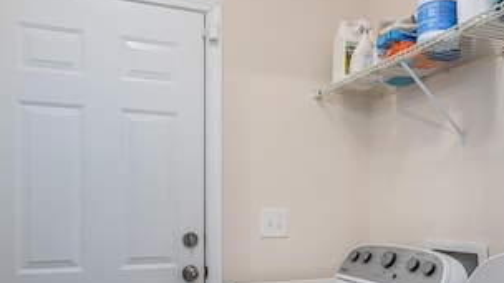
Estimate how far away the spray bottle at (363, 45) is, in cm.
200.4
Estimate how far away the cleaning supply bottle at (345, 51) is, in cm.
208.6
